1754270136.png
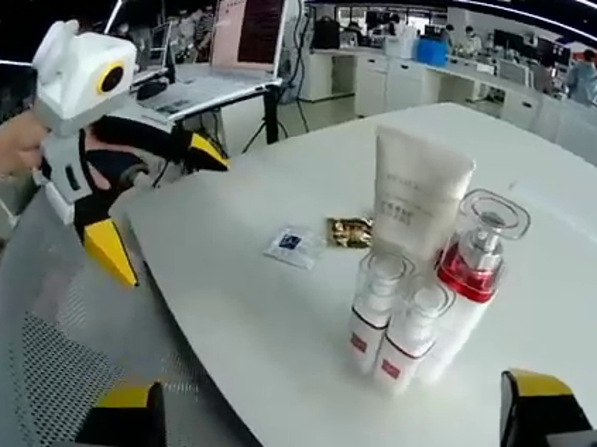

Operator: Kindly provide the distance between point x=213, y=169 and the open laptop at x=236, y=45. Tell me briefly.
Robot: The distance is about 0.54 m.
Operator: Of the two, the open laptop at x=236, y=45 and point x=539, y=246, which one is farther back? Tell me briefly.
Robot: I think the open laptop at x=236, y=45.
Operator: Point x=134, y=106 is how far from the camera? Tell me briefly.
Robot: Approximately 0.23 m.
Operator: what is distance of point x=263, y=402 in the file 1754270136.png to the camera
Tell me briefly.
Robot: About 0.21 m from the camera.
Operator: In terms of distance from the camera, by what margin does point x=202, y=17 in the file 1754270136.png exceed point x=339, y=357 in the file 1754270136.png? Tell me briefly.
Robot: About 2.62 m.
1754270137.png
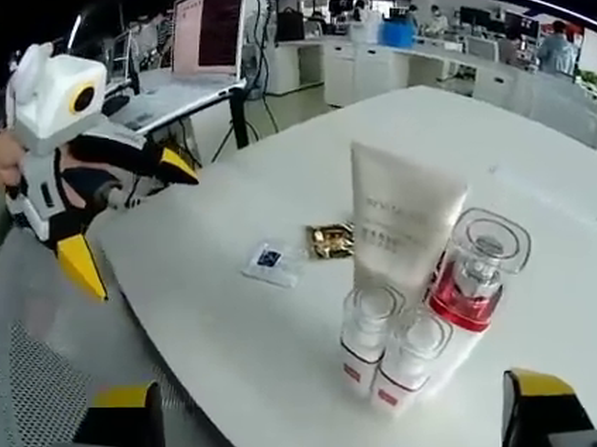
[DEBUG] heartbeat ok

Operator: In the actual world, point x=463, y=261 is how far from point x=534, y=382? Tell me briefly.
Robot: Around 0.07 m.
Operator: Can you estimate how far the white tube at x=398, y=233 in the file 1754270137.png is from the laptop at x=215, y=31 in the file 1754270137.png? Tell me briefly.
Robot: It comes to 0.62 m.
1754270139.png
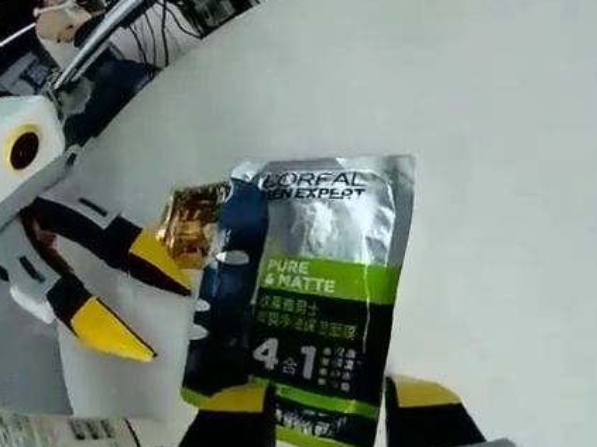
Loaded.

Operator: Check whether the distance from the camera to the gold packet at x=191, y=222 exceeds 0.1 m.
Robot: yes
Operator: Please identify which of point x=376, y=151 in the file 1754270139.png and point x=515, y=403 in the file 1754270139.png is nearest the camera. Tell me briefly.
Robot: Point x=515, y=403 in the file 1754270139.png is the nearer one.
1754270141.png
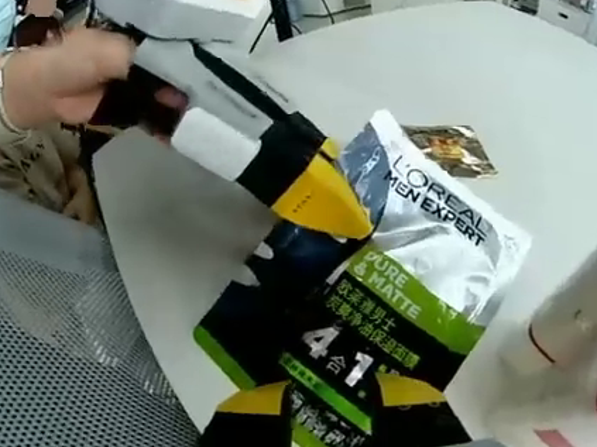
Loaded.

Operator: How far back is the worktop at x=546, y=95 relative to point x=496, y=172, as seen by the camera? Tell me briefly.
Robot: My estimate is 0.06 m.
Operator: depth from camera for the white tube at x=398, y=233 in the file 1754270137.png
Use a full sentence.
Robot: The white tube at x=398, y=233 in the file 1754270137.png sits about 0.14 m away.
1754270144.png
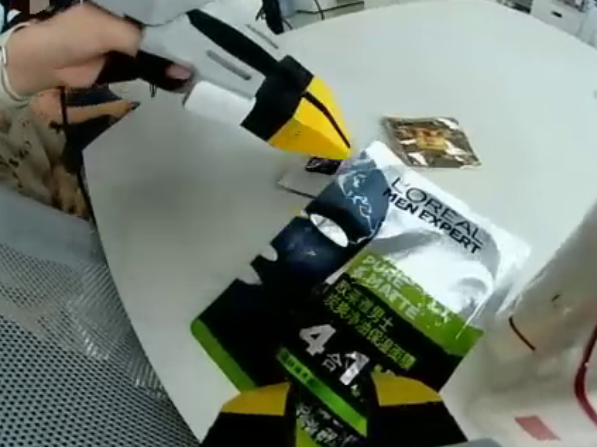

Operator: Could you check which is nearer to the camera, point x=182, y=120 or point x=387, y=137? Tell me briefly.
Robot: I'd say point x=387, y=137.
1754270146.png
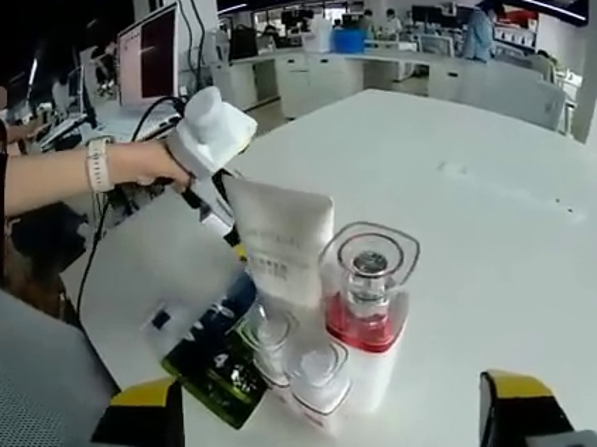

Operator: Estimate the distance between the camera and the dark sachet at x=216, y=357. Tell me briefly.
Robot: 0.26 m.
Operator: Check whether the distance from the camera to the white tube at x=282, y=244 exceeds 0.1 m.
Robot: yes
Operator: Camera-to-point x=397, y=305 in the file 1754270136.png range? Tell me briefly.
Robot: I'd estimate 0.15 m.
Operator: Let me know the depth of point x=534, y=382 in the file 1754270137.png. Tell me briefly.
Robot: It's roughly 0.06 m from the lens.
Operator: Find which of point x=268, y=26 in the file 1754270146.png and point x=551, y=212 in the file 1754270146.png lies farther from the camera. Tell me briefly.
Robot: The farther one is point x=268, y=26 in the file 1754270146.png.
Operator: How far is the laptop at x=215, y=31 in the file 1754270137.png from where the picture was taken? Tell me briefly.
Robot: Maybe 0.53 m.
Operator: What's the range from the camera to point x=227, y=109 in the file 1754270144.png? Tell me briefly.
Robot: That's 0.13 m.
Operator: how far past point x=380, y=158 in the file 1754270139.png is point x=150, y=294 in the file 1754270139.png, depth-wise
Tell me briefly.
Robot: Depth difference is 0.03 m.
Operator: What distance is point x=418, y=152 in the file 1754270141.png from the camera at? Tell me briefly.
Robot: Roughly 0.15 m.
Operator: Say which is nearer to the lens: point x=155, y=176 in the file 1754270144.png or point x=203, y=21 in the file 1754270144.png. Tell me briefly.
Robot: Point x=203, y=21 in the file 1754270144.png is closer to the camera.
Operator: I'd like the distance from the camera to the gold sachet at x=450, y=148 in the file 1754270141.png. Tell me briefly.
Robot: It's 0.19 m away.
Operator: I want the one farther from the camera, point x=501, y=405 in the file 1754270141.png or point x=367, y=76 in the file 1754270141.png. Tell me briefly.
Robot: Probably point x=367, y=76 in the file 1754270141.png.
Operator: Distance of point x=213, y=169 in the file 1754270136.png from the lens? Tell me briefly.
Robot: Depth: 0.28 m.
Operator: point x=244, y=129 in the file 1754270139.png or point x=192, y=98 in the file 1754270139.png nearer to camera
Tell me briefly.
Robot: Point x=244, y=129 in the file 1754270139.png is nearer the lens.
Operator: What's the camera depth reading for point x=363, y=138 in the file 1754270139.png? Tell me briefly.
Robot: About 0.17 m.
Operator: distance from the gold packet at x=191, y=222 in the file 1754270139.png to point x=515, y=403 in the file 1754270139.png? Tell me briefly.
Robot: Roughly 0.22 m.
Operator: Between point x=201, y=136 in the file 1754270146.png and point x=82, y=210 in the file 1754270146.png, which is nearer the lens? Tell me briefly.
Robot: It's point x=201, y=136 in the file 1754270146.png.
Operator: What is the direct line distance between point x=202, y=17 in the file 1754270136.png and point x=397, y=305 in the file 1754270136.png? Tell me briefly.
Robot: The distance is about 3.95 m.
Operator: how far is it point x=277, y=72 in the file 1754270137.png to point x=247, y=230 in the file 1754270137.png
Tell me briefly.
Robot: It's about 3.45 m.
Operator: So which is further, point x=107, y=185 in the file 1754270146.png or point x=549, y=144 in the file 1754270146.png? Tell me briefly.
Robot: Point x=549, y=144 in the file 1754270146.png lies farther out.
